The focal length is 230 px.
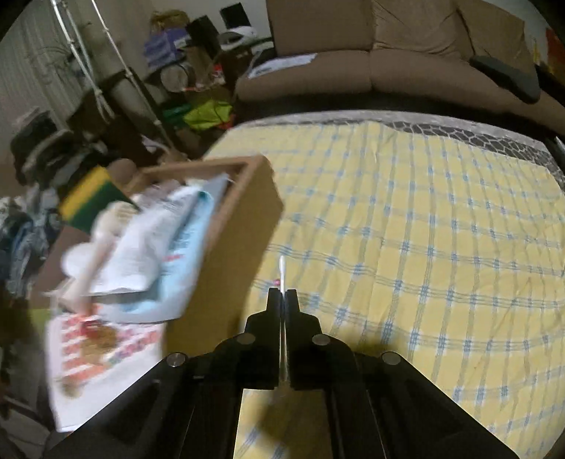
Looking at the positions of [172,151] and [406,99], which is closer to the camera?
[406,99]

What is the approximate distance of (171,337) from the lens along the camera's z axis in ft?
0.423

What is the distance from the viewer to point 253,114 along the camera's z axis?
3.265 feet

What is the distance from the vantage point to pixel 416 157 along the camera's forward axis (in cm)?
28.3

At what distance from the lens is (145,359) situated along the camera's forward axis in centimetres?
10.7

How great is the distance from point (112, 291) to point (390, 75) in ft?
3.205

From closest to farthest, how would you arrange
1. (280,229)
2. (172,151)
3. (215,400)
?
(215,400) < (280,229) < (172,151)

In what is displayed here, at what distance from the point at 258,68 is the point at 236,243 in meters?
1.076

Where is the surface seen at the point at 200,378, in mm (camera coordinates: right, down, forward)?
(-27, 48, 59)

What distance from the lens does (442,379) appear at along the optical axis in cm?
12.2

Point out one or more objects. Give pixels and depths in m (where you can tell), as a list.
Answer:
- desk [433, 219]: 0.218 m
- thin white cotton swab [281, 274]

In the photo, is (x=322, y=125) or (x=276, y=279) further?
(x=322, y=125)

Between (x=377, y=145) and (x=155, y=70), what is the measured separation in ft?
5.591

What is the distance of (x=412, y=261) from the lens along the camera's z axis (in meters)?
0.198

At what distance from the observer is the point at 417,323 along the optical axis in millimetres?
161

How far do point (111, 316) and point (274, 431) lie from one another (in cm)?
16.4

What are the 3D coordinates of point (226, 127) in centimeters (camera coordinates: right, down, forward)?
(-31.7, -58.1, 116.6)

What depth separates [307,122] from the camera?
42.5 centimetres
